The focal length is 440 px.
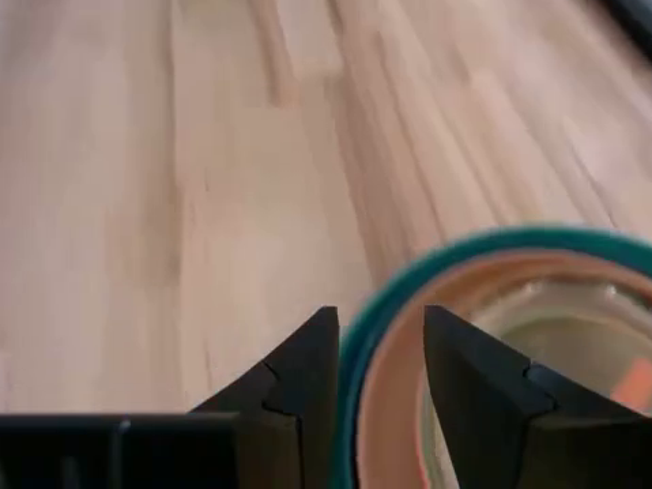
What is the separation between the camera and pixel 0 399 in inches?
9.02

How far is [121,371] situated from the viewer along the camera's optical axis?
0.235 meters

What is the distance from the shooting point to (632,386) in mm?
197

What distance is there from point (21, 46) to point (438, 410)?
0.434 metres

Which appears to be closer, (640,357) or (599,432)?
(599,432)

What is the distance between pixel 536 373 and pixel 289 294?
7.60 inches

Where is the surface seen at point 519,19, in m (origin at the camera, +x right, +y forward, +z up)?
(0.173, 0.385, 0.201)

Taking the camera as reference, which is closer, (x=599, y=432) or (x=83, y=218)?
(x=599, y=432)

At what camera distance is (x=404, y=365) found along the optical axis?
0.198 meters

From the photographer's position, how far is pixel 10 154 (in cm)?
31.1

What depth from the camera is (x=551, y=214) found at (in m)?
0.281

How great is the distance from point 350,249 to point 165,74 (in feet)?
0.698

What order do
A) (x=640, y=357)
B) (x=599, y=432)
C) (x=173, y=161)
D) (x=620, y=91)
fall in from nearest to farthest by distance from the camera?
(x=599, y=432) → (x=640, y=357) → (x=173, y=161) → (x=620, y=91)

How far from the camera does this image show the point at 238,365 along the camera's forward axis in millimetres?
235

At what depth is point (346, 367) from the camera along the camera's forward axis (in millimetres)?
203

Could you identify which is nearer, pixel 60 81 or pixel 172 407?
pixel 172 407

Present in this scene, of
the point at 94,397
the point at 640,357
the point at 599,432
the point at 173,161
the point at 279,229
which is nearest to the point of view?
the point at 599,432

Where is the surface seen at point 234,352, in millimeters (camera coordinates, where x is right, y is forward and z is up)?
(-49, 239, -58)

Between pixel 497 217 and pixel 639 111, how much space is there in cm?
16.5

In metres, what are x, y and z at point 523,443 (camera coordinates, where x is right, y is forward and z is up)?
(0.028, 0.061, -0.028)

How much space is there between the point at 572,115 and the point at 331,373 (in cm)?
32.8

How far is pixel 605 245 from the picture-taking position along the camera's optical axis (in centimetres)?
22.5

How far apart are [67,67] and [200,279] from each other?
0.749ft
